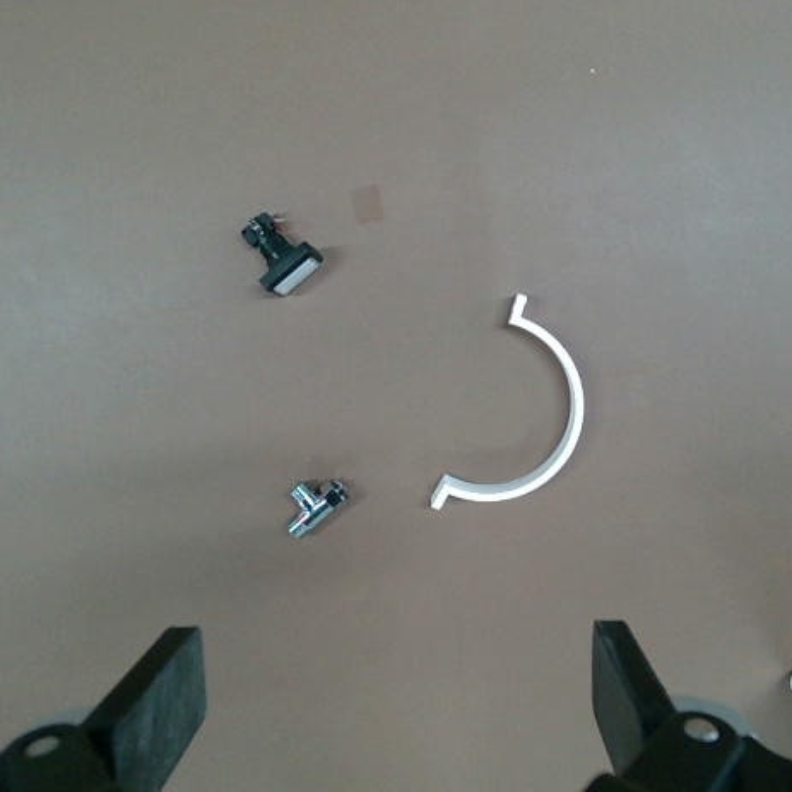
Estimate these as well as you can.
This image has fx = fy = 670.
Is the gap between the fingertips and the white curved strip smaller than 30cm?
no
